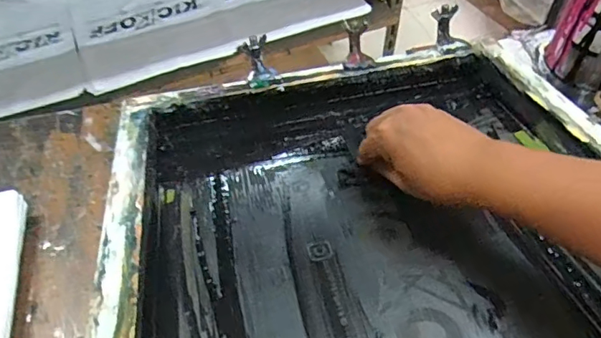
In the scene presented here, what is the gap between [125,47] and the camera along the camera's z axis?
121.1cm

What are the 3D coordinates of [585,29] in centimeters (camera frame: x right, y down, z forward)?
(33.2, -16.3, 58.3)

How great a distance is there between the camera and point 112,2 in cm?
142.7

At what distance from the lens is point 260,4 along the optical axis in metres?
1.354

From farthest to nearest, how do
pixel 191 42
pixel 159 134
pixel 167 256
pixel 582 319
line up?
pixel 191 42
pixel 159 134
pixel 167 256
pixel 582 319

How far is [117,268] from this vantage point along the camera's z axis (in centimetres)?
38.1

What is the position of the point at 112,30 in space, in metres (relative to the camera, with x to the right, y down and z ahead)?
(-0.508, -0.375, 1.351)

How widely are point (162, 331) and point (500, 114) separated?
42.0cm

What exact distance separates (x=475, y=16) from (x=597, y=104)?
158.9 cm

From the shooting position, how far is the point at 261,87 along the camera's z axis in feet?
1.882

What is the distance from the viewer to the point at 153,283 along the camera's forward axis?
0.417m

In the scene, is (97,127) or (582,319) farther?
(97,127)

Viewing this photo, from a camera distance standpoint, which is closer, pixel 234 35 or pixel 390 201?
pixel 390 201

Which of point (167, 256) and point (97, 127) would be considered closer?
point (167, 256)

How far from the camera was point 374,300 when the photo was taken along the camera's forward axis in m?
0.383

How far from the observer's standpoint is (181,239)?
0.453 meters

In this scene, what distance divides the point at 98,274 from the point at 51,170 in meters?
0.256

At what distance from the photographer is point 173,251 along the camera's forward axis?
1.454ft

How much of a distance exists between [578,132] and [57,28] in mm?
1320

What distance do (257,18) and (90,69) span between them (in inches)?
17.17

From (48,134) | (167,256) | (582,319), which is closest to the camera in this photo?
(582,319)

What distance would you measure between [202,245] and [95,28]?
1.109 metres

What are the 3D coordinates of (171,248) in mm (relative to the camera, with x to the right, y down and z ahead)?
(-116, 71, 448)
